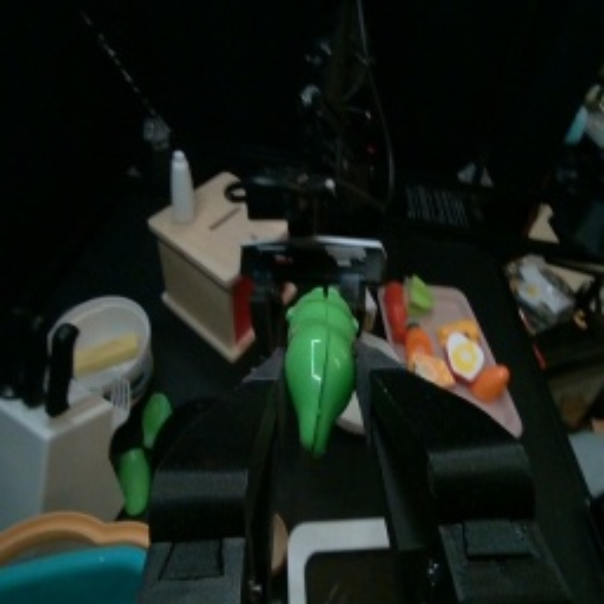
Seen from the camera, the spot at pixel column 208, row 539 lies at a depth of 6.9 centimetres.
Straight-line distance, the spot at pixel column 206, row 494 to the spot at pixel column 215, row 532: 0.6 centimetres.
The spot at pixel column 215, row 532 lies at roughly 6.9 centimetres from the camera.
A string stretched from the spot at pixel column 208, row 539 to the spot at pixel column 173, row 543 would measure 0.7 centimetres.
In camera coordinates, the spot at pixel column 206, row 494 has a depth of 7.0 centimetres.
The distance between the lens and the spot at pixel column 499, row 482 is 7.2 centimetres.
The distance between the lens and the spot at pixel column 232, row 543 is 7.0 centimetres.
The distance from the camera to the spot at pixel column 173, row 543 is 6.9 centimetres.
